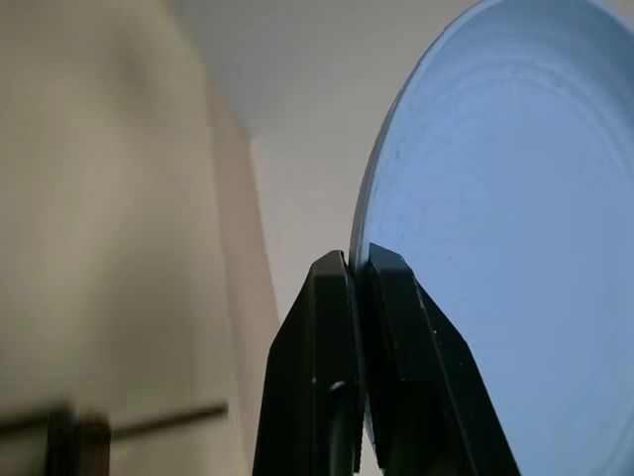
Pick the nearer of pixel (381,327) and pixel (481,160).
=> Pixel (381,327)
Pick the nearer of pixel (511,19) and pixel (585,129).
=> Pixel (511,19)
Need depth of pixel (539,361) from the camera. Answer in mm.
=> 140 millimetres
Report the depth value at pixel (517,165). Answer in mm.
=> 141 millimetres
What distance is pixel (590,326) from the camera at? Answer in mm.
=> 153 millimetres
